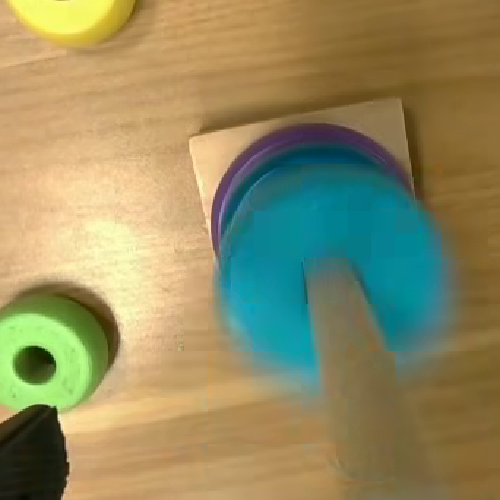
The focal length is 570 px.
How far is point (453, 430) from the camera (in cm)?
28.0
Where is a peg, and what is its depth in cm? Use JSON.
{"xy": [388, 470], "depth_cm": 7.5}
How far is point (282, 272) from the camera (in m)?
0.171
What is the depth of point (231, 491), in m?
0.282
